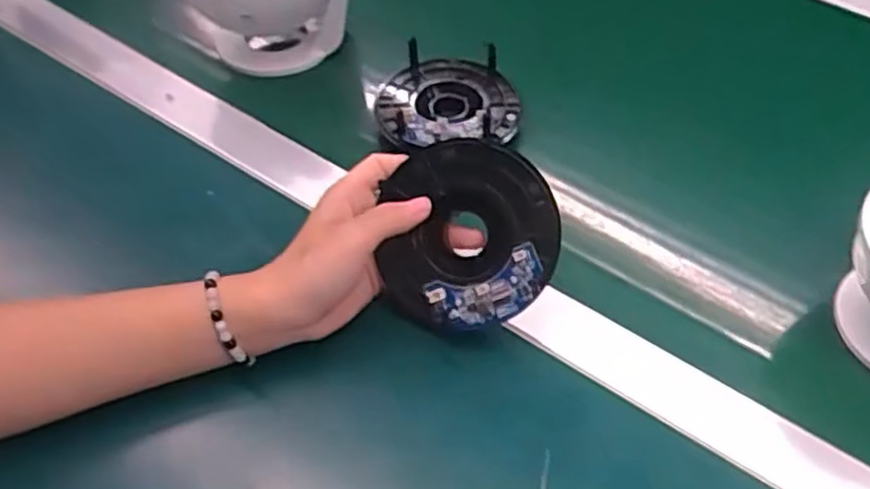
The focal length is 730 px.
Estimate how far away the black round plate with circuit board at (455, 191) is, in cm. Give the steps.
Endpoints: (466, 140), (466, 333)
True span ≈ 10.7 cm
Span in pixels = 333 − 140 = 193 px
Depth = focal length × true span / span in pixels = 730 × 10.7 / 193 = 40.5 cm
